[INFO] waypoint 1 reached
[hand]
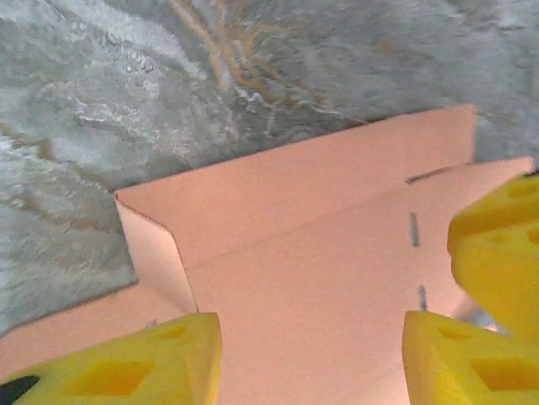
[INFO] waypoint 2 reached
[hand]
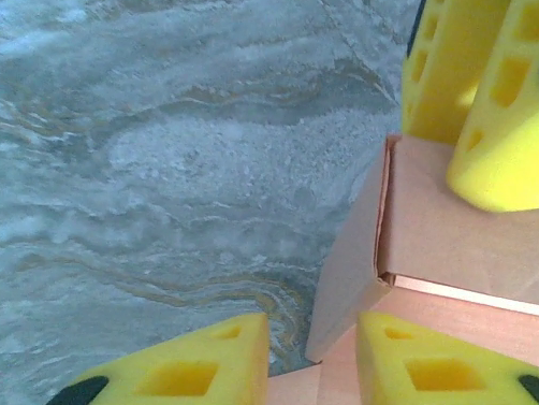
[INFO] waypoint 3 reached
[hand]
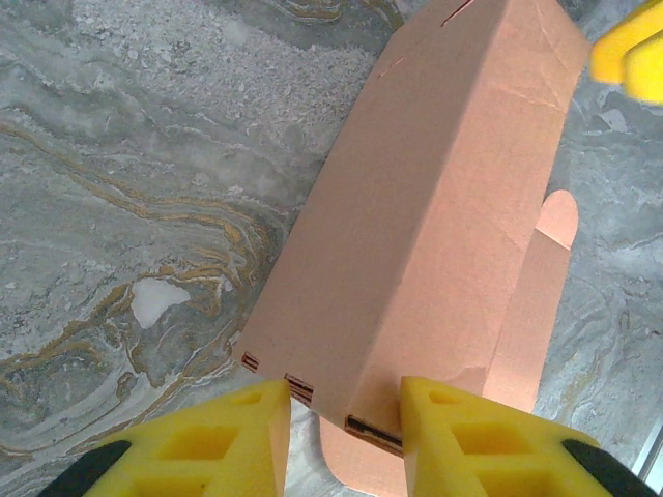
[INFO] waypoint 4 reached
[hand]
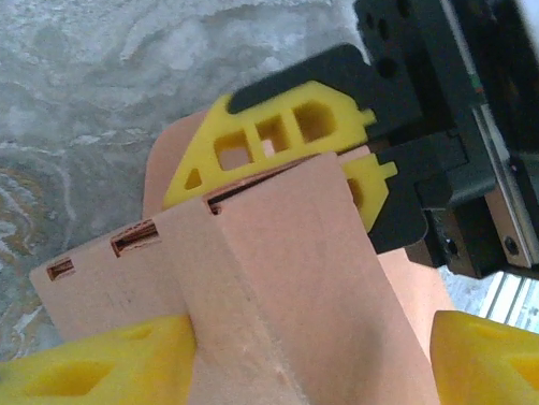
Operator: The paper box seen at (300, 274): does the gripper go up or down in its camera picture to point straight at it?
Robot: Up.
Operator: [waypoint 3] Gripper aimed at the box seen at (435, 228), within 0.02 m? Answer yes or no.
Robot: No.
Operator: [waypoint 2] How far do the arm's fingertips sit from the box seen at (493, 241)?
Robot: 0.048 m.
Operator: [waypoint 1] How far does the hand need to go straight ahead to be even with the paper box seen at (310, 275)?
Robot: 0.097 m.
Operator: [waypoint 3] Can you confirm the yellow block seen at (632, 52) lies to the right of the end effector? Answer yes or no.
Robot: Yes.
